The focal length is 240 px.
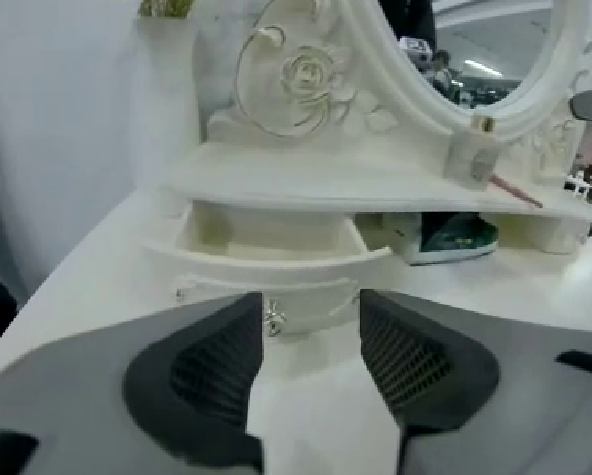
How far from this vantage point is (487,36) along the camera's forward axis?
205.4 centimetres

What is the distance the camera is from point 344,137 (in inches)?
11.42

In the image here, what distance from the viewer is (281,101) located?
251 millimetres

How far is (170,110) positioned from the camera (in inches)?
8.93

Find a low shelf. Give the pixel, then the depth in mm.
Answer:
[357,184], 229 mm

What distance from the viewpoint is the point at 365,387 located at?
0.167 meters

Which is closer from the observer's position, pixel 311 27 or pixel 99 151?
pixel 311 27

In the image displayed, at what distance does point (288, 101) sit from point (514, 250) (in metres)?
0.413

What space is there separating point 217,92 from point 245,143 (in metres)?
0.085

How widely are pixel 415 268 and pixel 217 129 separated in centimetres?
30.0

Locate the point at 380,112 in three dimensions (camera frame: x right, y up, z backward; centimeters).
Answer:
(11.3, 16.1, -27.1)

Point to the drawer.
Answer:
[264,238]

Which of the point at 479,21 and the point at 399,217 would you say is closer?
the point at 399,217

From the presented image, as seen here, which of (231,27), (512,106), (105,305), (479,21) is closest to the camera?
(105,305)

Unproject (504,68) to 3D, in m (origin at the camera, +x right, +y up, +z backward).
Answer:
(3.183, 2.340, -2.202)

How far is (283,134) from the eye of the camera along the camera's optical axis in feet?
0.918

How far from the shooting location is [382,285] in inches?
9.74

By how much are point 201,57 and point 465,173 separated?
0.382 meters

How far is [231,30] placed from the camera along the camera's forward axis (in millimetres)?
225
